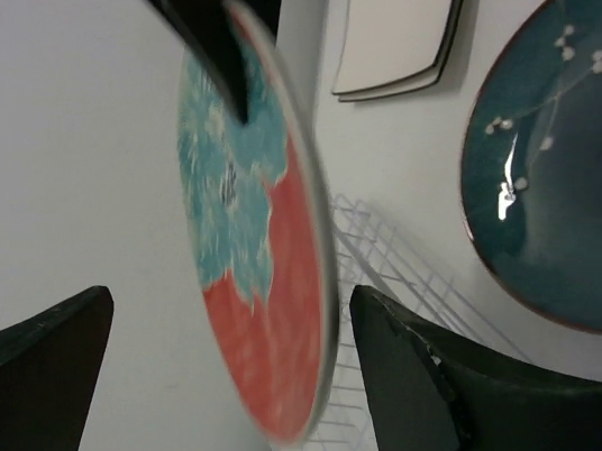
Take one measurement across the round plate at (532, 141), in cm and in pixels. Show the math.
Physical span ~ 19.2 cm
Edge pixels: (531, 16), (531, 307)
Apparent span = 307 - 16 = 291 px
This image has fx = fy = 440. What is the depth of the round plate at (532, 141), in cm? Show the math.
Distance from the camera = focal length * physical span / apparent span = 440 * 19.2 / 291 = 29.0 cm
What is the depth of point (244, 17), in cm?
16.4
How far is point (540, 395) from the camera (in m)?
0.053
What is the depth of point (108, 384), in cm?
80.6
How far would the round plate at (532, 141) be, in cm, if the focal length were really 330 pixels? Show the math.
Distance from the camera = focal length * physical span / apparent span = 330 * 19.2 / 291 = 21.8 cm
